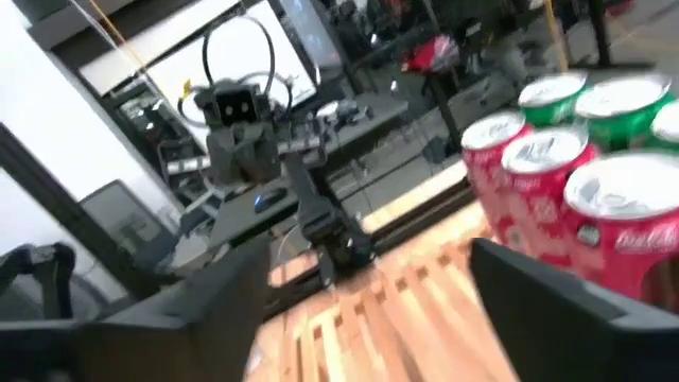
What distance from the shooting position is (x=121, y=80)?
3.282 meters

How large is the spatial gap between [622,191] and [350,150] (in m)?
0.917

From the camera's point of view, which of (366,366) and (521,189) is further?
(366,366)

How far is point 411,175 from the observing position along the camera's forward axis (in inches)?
111.99

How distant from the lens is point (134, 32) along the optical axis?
3.164m

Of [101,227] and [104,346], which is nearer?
[104,346]

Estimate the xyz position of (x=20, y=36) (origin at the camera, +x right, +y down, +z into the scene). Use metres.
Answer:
(-2.694, -1.277, 2.808)

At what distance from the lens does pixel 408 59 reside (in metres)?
2.657

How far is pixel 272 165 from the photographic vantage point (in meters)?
0.388

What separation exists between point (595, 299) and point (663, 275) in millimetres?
146

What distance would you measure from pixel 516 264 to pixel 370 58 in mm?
3368

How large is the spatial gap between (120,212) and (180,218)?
52.3cm

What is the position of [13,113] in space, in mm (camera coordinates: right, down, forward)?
(-2677, -628, 2723)

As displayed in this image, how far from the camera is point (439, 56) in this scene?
2.377m

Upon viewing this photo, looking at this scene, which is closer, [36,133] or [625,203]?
[625,203]

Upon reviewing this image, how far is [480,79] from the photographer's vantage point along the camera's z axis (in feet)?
10.448

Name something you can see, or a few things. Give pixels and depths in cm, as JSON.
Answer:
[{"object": "red cans", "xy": [593, 224], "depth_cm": 17.7}]

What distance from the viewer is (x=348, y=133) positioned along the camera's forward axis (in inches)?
43.48
